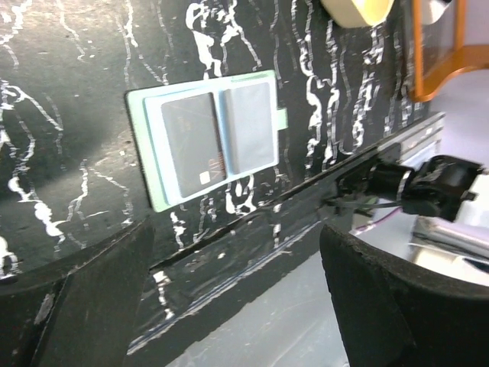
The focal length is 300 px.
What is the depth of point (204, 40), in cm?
25.8
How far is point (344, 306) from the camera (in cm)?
10.8
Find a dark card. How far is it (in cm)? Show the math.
Position in the image: (192, 141)
Edges: (185, 98), (204, 187)
Size in pixels = √((204 - 185)² + (187 - 98)²) = 91 px
Real size ≈ 8.2 cm
Depth = focal length × real size / size in pixels = 300 × 8.2 / 91 = 27.0 cm
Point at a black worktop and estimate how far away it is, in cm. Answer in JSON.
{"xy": [69, 115], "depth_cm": 20.8}
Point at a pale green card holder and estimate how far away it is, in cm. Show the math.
Position in the image: (209, 138)
Edges: (198, 80), (222, 184)
Size in pixels = √((222 - 198)² + (184 - 80)²) = 107 px
Real size ≈ 9.9 cm
Depth = focal length × real size / size in pixels = 300 × 9.9 / 107 = 27.8 cm
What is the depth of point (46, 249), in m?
0.222
